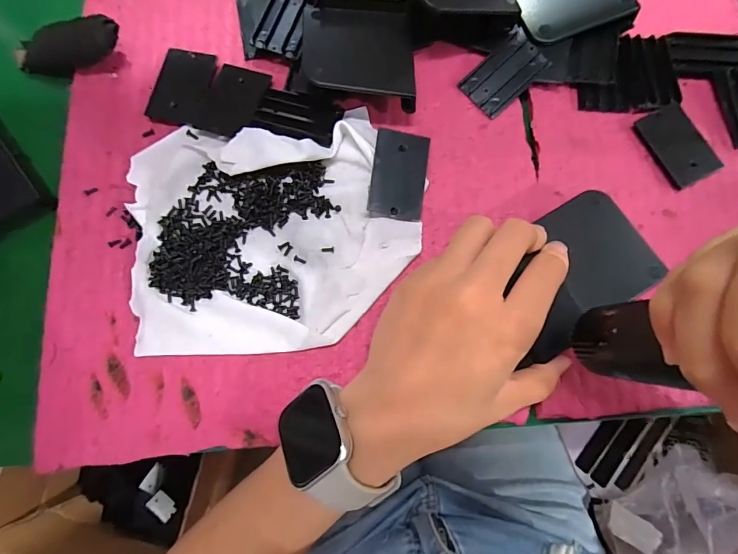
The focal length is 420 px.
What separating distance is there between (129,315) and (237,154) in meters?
0.123

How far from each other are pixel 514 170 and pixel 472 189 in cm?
3.2

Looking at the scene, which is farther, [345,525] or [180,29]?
[345,525]

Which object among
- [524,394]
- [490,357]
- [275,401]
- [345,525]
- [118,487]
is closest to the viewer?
[490,357]

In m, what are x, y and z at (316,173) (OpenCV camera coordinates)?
(-0.035, -0.069, 0.276)

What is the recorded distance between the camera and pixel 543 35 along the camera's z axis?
0.291m

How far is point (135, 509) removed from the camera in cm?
85.1

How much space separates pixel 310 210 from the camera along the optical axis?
273mm

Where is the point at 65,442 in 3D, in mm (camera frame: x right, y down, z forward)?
(-179, 97, 246)

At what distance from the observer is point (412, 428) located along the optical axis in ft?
0.662

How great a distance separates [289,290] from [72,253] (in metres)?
0.142

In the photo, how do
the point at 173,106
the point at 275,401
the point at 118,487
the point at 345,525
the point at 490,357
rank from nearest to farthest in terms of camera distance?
1. the point at 490,357
2. the point at 275,401
3. the point at 173,106
4. the point at 345,525
5. the point at 118,487

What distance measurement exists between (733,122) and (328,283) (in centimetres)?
30.2

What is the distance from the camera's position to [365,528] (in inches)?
16.38

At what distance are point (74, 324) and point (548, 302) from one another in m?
0.273

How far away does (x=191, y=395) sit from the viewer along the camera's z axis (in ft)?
0.835

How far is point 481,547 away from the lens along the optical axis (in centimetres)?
36.9

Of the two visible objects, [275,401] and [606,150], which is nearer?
[275,401]

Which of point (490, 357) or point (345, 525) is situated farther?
point (345, 525)

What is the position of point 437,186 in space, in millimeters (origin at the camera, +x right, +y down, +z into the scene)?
(45, -60, 278)

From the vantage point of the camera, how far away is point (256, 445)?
0.251 m

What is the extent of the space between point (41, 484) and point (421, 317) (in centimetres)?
94.2

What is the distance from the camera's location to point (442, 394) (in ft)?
0.633
